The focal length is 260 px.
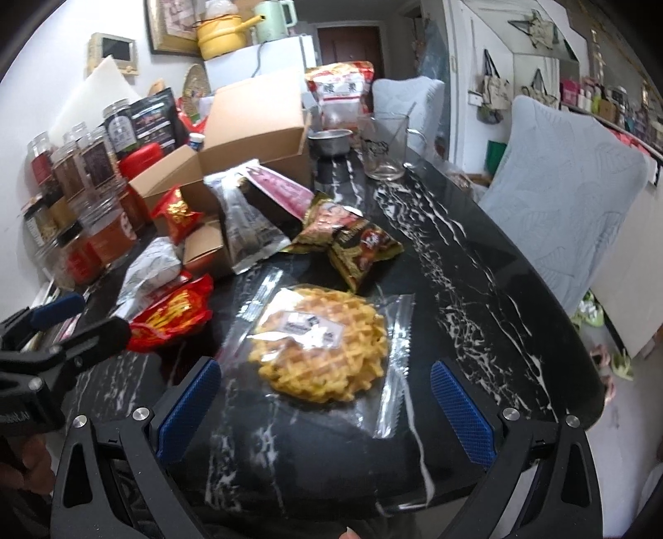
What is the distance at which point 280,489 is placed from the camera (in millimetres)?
114

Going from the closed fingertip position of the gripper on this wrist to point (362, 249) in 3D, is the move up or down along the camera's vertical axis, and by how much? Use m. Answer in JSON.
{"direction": "up", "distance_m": 0.065}

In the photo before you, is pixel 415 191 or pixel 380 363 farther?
pixel 415 191

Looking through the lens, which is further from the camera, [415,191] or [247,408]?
[415,191]

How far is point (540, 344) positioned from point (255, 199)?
319mm

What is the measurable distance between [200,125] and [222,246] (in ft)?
2.036

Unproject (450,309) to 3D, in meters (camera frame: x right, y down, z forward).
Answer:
(0.104, 0.022, 0.195)

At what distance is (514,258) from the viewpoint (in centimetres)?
22.9

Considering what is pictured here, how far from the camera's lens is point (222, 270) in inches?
9.96

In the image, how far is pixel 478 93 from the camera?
1295mm

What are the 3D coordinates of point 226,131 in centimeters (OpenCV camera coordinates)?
(-21.5, -32.8, 45.3)

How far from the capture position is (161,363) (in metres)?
0.188

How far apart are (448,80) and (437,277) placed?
2.131 meters

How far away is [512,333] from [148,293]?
0.353m

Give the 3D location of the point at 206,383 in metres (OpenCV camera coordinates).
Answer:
(-0.050, 0.042, 0.093)

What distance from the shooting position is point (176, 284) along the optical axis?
25.2 cm

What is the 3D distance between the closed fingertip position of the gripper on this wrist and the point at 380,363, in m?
0.049

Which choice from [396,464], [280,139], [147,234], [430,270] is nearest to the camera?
[396,464]

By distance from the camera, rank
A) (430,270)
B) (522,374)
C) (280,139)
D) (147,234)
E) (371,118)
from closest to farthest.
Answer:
1. (522,374)
2. (430,270)
3. (371,118)
4. (147,234)
5. (280,139)

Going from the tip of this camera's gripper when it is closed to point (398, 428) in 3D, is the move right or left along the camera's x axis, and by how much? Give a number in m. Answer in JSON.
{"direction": "right", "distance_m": 0.044}

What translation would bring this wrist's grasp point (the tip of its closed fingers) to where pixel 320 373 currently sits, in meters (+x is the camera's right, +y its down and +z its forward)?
(-0.005, 0.018, 0.018)

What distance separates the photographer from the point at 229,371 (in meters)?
0.179

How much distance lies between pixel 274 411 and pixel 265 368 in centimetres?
3.1

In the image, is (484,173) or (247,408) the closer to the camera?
(247,408)

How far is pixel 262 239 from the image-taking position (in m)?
0.262

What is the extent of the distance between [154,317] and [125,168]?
0.362 metres

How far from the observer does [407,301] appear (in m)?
0.188
